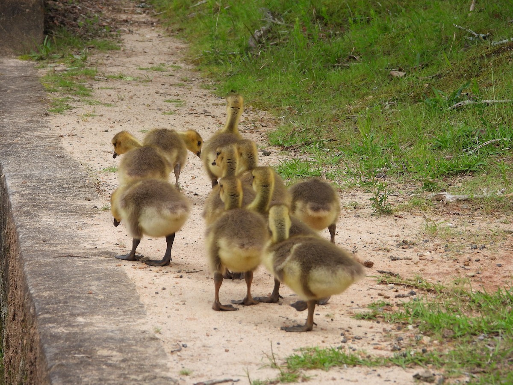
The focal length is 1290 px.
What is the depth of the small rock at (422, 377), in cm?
703.1
